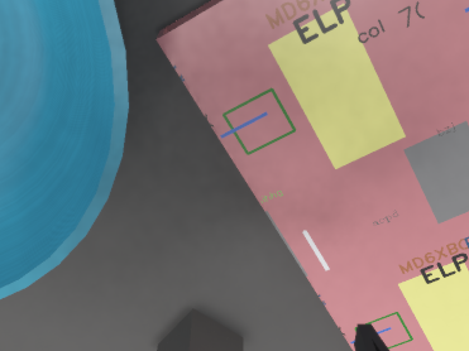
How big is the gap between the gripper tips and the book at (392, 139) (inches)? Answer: 3.2
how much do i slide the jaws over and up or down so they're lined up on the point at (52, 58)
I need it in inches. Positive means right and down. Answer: -1.3, -1.7
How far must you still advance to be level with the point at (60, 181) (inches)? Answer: 1.6
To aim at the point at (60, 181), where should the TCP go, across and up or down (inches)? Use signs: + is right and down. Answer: -1.2, -0.6
